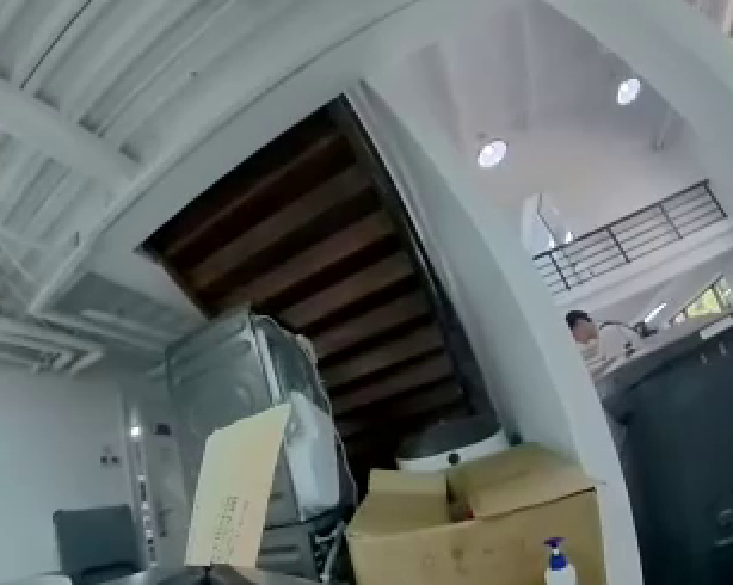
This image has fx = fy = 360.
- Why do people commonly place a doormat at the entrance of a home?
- A doormat allows people to wipe dirt and moisture from their shoes before they enter.
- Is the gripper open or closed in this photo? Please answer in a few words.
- It cannot be determined clearly.
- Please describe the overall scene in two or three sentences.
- The photo shows a tilted view of a bright indoor space with white walls, a white beamed ceiling and the dark underside of a staircase. Below the stairs are an open cardboard box, a bottle with a blue pump top and some grey and white equipment. On the right, a person with dark hair is partly visible beneath an upper level with a dark railing.
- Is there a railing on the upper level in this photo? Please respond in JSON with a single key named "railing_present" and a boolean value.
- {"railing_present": true}
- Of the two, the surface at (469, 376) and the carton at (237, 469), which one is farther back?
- the surface at (469, 376)
